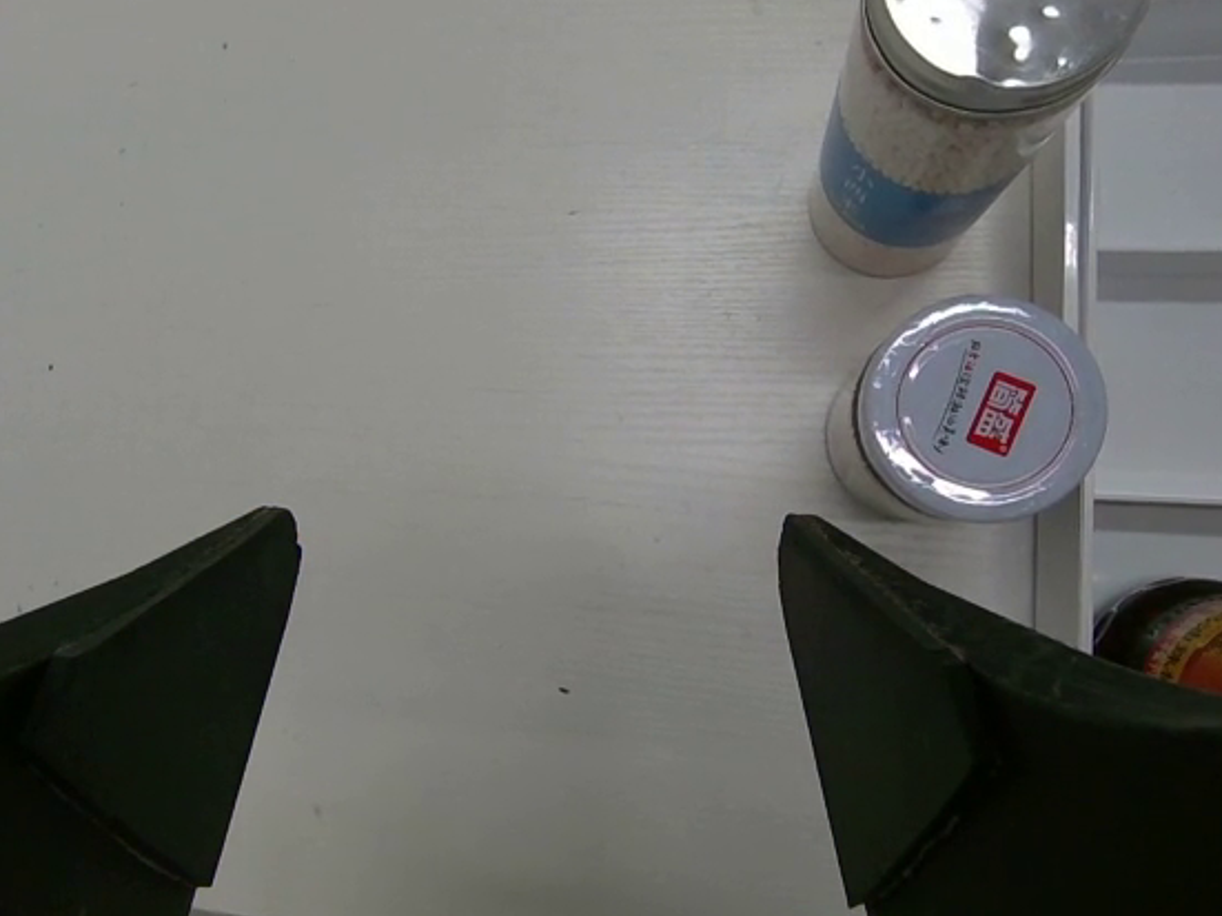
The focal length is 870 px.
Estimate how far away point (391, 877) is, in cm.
34.6
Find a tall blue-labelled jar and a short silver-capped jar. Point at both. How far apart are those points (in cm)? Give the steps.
Tall blue-labelled jar: at (981, 49), depth: about 18.5 cm
Short silver-capped jar: at (976, 409), depth: about 22.9 cm
Offset in the image plane: about 7.8 cm
Depth offset = 22.9 - 18.5 = 4.4 cm
Distance = sqrt(offset in the image plane^2 + depth offset^2) = sqrt(7.8^2 + 4.4^2) = 9.0 cm
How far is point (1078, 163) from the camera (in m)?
0.28
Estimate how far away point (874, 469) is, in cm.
24.1
